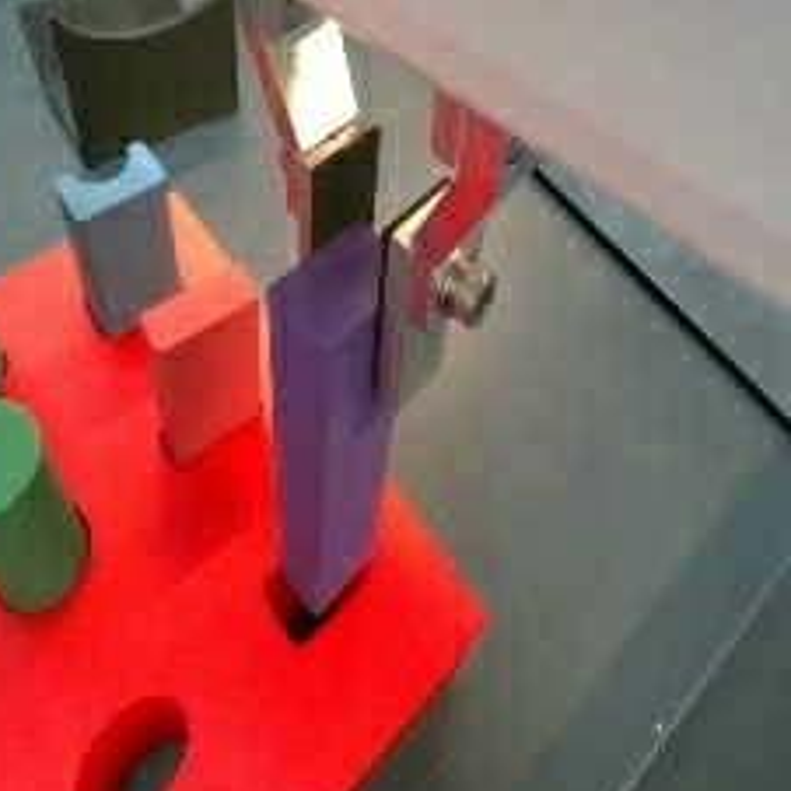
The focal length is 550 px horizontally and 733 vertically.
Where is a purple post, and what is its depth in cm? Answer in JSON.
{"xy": [330, 432], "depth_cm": 14.3}
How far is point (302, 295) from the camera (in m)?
0.131
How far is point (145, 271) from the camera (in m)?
0.236
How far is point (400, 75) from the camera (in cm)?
46.1
